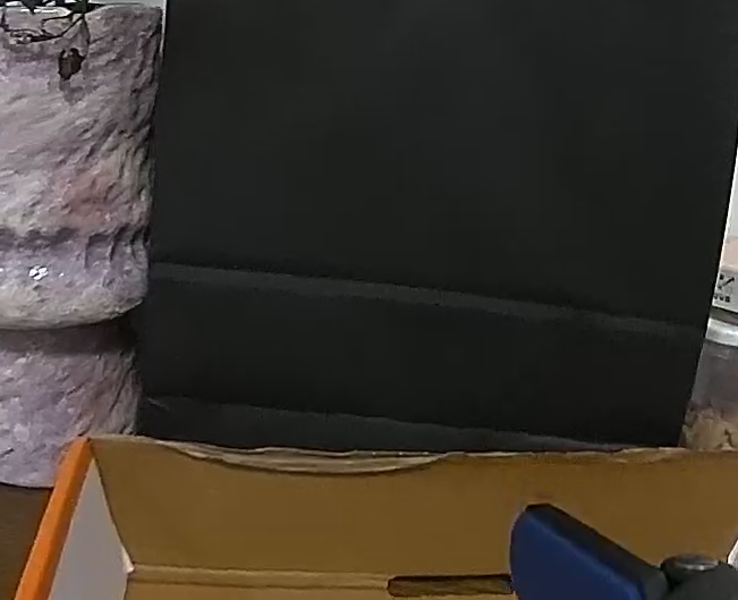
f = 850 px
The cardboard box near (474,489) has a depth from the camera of 34.9 centimeters.
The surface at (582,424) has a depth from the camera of 37.9 centimeters.
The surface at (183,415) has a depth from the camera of 38.1 centimeters.
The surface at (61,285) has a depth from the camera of 35.7 centimeters.
